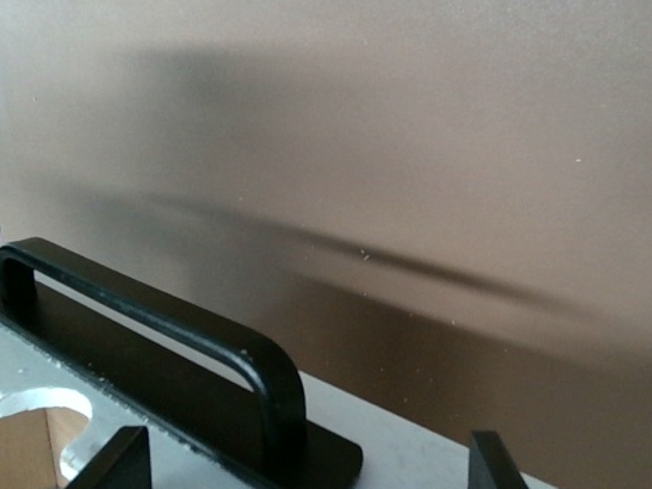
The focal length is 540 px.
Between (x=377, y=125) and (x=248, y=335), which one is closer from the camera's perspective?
(x=248, y=335)

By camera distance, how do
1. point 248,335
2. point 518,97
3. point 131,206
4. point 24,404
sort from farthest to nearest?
point 131,206, point 518,97, point 24,404, point 248,335

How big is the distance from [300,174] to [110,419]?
0.174 meters

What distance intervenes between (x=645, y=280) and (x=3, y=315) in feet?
0.906

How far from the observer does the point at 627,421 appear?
241 mm

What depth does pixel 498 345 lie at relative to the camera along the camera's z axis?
0.886 feet

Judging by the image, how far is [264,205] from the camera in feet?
1.124

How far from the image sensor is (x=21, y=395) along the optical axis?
203 millimetres

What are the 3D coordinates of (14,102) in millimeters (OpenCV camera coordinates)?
(-280, -128, 499)

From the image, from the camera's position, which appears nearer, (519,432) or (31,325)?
(31,325)

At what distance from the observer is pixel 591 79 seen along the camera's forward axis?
0.210m

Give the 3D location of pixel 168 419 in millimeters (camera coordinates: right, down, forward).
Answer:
(-51, 57, 179)

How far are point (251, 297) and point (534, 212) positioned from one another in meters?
0.206

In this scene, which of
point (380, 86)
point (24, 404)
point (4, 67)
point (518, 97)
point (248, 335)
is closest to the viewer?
point (248, 335)

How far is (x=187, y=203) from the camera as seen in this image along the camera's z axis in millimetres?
388

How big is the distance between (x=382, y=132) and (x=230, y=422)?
16.2cm

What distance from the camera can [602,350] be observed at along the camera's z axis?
24.0 centimetres

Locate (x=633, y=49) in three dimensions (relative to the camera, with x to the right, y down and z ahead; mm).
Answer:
(117, -74, 199)

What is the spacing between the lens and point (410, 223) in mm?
281

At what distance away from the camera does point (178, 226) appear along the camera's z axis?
403 mm

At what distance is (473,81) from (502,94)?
15 millimetres

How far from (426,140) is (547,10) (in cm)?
7.7

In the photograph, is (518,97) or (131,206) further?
(131,206)
